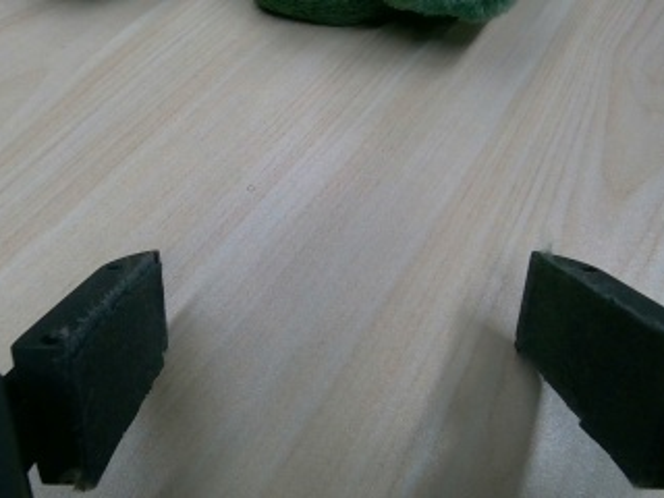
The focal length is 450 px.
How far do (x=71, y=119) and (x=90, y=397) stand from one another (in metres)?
0.102

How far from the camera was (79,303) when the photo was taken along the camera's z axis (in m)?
0.067

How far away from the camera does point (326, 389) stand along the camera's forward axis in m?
0.099

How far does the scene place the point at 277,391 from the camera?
98mm

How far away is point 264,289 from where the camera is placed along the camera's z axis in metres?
0.109

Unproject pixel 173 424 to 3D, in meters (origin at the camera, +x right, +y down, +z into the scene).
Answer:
(-0.034, 0.037, 0.093)

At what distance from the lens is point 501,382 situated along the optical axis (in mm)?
102

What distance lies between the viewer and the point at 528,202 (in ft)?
0.411

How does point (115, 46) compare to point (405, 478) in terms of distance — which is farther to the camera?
point (115, 46)

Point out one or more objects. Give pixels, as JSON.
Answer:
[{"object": "green fabric", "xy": [362, 7]}]

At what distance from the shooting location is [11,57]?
0.464 ft

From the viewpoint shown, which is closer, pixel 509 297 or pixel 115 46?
pixel 509 297

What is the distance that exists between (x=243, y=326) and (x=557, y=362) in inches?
2.53

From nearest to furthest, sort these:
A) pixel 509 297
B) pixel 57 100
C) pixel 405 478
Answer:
pixel 405 478
pixel 509 297
pixel 57 100

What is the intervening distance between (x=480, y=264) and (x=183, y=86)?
10.3 centimetres

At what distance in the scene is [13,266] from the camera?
107 mm

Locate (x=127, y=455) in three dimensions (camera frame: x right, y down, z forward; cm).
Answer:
(-4.2, 4.3, 9.0)

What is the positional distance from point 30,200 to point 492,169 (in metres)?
0.128
